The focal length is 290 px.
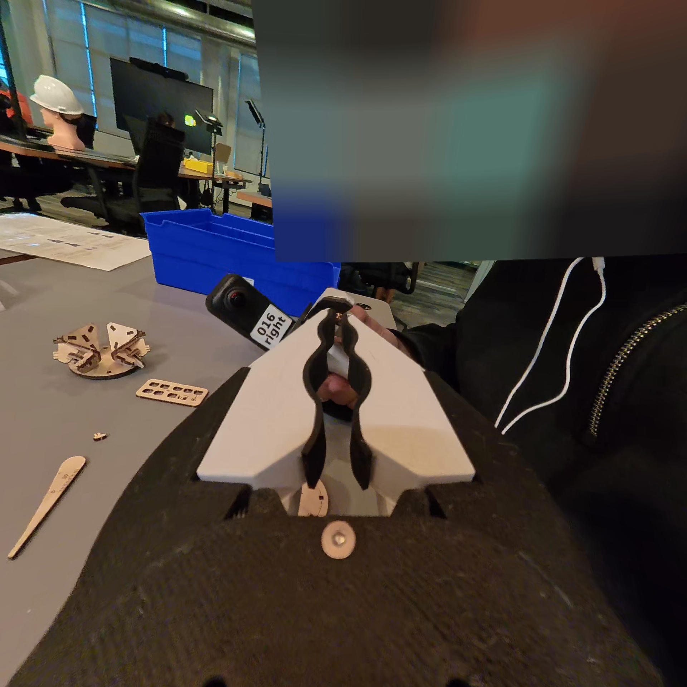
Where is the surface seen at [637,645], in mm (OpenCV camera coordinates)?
(136, 140, 133)

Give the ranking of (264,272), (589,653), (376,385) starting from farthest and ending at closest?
(264,272) > (376,385) > (589,653)

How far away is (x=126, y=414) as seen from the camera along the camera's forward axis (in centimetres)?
23.2

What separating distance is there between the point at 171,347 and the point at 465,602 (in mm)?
352

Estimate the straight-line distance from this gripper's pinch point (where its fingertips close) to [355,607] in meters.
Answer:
0.122

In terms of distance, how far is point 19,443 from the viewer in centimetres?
19.1

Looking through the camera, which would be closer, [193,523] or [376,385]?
[193,523]

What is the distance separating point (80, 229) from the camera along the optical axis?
58.8cm

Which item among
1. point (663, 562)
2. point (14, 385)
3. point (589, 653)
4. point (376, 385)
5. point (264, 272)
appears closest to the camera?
point (589, 653)

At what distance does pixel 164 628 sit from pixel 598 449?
21.7 cm

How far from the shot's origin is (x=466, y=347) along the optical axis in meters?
0.281

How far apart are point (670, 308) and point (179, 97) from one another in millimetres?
6487

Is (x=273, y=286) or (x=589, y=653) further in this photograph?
(x=273, y=286)

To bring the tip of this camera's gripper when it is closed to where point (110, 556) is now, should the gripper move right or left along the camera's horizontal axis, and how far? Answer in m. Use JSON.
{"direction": "left", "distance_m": 0.041}

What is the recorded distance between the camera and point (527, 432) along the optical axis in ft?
0.672

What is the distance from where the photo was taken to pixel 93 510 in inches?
6.65

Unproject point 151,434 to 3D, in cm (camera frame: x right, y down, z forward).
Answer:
(-14.7, 7.0, 22.1)

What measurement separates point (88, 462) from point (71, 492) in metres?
0.022

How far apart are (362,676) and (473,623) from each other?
1.7 centimetres

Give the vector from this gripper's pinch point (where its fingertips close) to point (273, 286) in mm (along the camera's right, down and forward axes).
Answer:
(-109, -74, 297)

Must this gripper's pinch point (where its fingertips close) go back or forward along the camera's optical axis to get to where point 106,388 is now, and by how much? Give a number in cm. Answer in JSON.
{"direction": "forward", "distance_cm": 9.8}

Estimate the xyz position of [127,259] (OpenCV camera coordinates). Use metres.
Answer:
(-0.384, -0.149, 0.513)

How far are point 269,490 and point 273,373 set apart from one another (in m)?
0.040

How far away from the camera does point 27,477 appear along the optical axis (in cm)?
17.5

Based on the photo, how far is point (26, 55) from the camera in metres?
4.745

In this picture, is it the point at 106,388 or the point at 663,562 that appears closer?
the point at 663,562

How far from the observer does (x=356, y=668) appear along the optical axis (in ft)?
0.124
